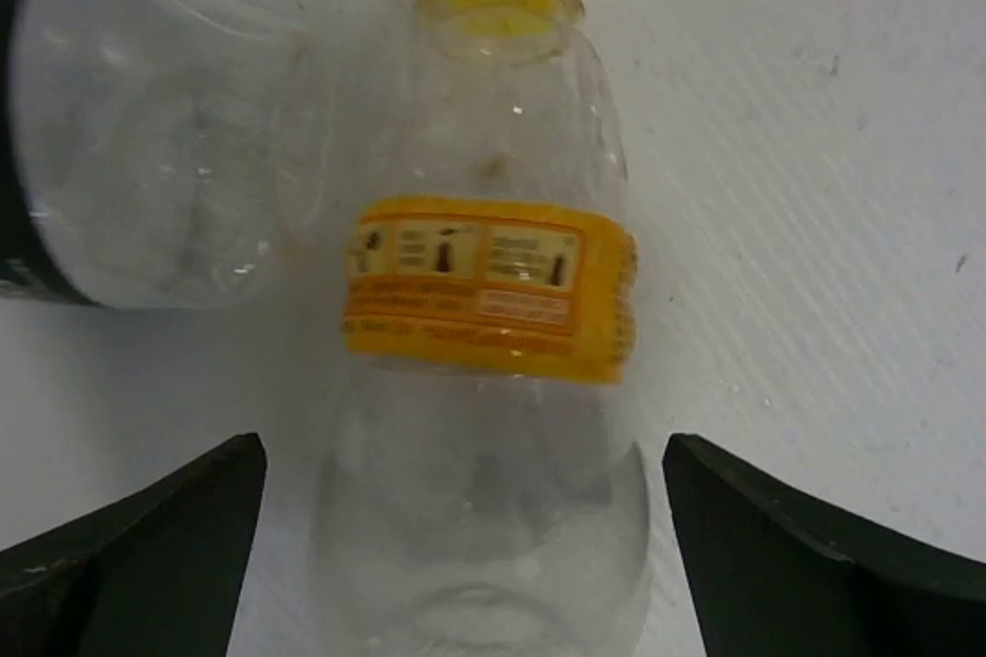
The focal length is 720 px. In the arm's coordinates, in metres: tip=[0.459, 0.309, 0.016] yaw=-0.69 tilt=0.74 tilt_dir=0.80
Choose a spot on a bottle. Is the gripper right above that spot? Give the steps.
Bottle: pixel (481, 575)
Where the gripper would land: (453, 422)
Gap right in the image ≈ 0.006 m
Gap up in the image ≈ -0.038 m
Image right, in the arm's axes = (cos(yaw), sin(yaw)) = (cos(-0.69), sin(-0.69)) = (0.771, -0.637)
Image up, in the arm's axes = (-sin(yaw), cos(yaw)) = (0.637, 0.771)
Move = gap right × image right + gap up × image up = 0.006 × (0.771, -0.637) + (-0.038) × (0.637, 0.771) = (-0.020, -0.033) m
Target = tip + move = (0.459, 0.309) + (-0.020, -0.033) = (0.439, 0.276) m
Length of the move = √((-0.020)² + (-0.033)²) = 0.039 m
Lined up (within 0.02 m)? 0.039 ≥ 0.02, so no
